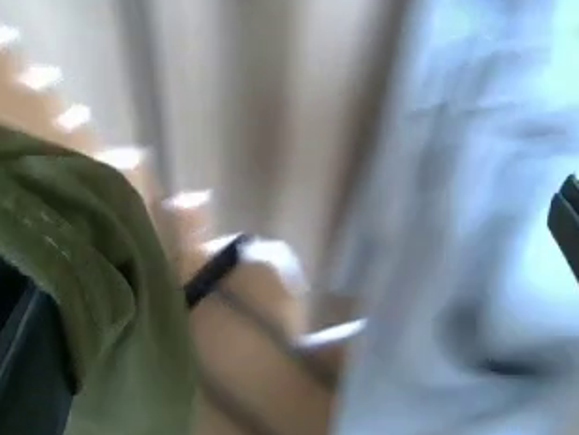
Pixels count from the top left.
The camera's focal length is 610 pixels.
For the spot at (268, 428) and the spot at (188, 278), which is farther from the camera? spot at (188, 278)
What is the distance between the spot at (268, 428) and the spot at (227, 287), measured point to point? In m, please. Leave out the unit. 0.285
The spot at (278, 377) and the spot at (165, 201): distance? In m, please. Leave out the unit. 0.453
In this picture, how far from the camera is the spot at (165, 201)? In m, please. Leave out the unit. 1.300
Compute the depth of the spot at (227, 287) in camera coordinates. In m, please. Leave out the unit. 1.200
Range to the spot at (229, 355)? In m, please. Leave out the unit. 1.127
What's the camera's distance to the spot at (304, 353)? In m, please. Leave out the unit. 1.133
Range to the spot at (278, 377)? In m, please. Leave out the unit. 1.108
